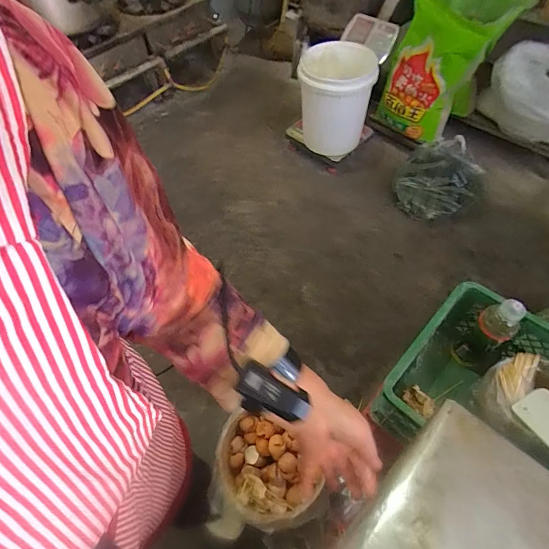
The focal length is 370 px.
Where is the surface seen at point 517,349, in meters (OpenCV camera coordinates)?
(0.527, 0.163, 0.792)

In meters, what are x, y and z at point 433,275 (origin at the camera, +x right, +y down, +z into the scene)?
(0.622, 0.003, 1.428)

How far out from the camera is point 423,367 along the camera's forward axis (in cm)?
89.6

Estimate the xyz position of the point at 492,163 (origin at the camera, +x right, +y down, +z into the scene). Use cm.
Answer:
(109.9, -55.9, 184.4)

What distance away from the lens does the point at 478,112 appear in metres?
1.723

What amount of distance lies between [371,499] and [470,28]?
5.382 ft

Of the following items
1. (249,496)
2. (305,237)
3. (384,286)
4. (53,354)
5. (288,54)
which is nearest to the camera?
(53,354)

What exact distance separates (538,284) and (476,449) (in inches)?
49.90

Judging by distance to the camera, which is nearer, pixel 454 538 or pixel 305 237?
pixel 454 538

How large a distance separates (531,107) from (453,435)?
5.759ft

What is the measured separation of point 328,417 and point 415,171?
4.793 ft

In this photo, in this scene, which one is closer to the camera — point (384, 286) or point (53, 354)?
point (53, 354)

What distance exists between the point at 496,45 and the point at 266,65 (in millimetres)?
1272

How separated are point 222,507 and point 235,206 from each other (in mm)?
1208

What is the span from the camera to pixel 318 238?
159.8 cm

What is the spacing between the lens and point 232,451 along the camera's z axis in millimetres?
928

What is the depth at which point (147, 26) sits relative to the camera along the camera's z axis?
1.844 metres

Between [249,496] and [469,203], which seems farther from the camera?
[469,203]

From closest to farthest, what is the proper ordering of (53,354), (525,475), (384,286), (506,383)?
1. (53,354)
2. (525,475)
3. (506,383)
4. (384,286)

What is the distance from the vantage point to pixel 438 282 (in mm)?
1398

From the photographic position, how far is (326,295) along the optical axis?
1428 mm

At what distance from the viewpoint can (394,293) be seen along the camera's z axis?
1389 mm

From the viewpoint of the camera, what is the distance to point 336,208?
5.639 feet
